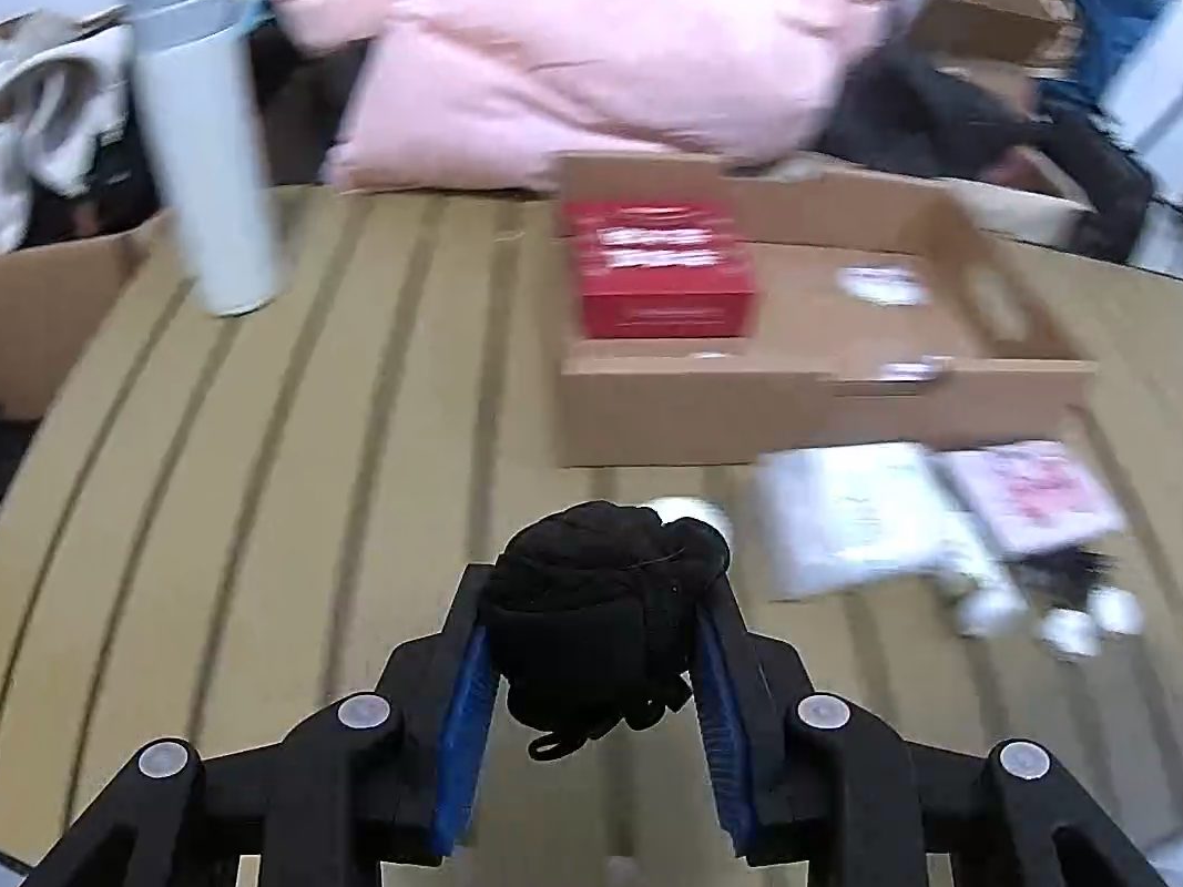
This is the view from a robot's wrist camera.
Between the red box and the cardboard tray @ (962,366), the more distant from the lens is the red box.
The red box has a width of 0.109 m.
